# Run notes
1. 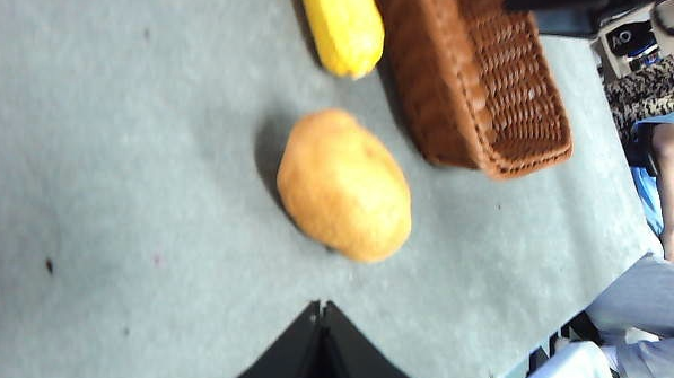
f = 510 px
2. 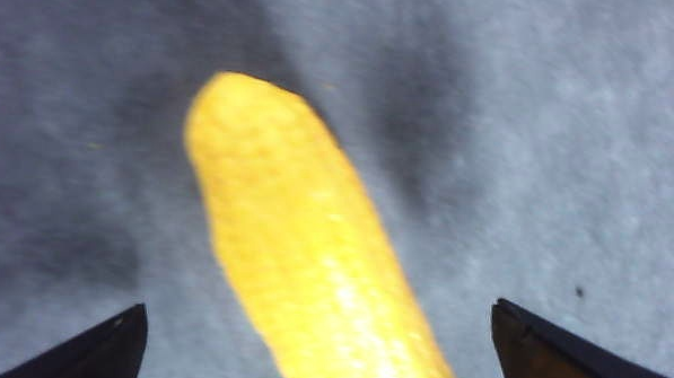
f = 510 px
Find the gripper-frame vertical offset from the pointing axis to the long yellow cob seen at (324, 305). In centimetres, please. up 0.7
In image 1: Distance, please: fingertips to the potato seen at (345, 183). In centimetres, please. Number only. 12.4
